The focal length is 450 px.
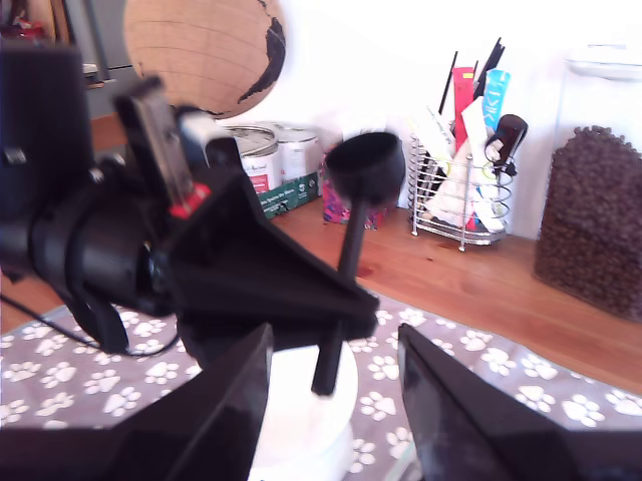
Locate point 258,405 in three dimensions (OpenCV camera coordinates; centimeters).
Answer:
(-1.7, 4.0, 11.2)

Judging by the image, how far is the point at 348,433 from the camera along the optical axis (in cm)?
36.4

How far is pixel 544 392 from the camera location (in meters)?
0.42

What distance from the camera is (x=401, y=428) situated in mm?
391

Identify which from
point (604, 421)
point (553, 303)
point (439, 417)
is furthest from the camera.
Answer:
point (553, 303)

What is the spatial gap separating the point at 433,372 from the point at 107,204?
171mm

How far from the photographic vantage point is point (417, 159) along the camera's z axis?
2.235 ft

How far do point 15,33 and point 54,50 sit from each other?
2128 millimetres

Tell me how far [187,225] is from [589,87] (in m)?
0.55

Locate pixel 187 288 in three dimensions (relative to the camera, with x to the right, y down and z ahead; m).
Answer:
(-0.053, 0.017, 0.172)

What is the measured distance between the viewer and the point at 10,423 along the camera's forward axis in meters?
0.41

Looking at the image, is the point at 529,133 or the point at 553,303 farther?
the point at 529,133

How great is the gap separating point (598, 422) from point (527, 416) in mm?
382

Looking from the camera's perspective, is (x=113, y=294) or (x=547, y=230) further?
(x=547, y=230)

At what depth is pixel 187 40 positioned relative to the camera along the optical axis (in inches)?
25.03

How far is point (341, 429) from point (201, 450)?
25.9cm

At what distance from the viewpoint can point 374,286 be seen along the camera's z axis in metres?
0.59

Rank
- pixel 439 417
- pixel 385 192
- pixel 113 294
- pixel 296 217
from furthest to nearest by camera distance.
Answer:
pixel 296 217
pixel 385 192
pixel 113 294
pixel 439 417

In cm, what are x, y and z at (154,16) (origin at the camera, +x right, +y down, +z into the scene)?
(-24.2, -31.8, 63.9)

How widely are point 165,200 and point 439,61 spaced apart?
58.0cm

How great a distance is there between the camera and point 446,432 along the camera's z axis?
9.2 cm

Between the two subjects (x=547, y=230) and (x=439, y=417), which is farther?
(x=547, y=230)

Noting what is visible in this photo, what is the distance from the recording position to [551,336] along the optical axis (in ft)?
1.62
